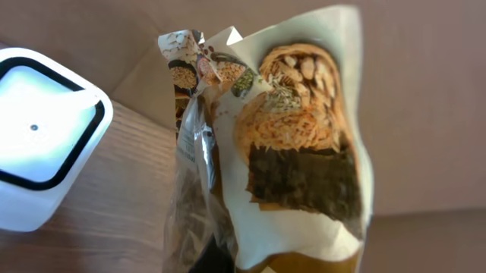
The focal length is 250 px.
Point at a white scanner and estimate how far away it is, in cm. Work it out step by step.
Position in the image: (38, 136)
Edges: (56, 62), (56, 209)
Size in pixels = 209 - 62 = 147 px
Actual size: about 11.5 cm
Depth = focal length * actual size / size in pixels = 250 * 11.5 / 147 = 19.6 cm
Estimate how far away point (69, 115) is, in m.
0.194
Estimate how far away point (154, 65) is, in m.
0.270
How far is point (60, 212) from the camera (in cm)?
23.7
